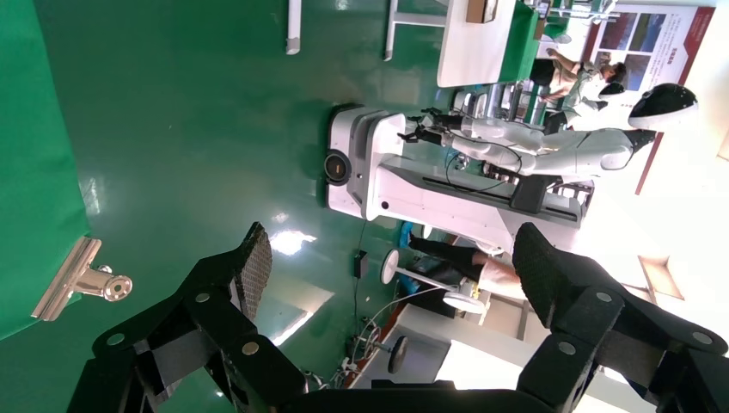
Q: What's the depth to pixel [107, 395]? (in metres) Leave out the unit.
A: 0.073
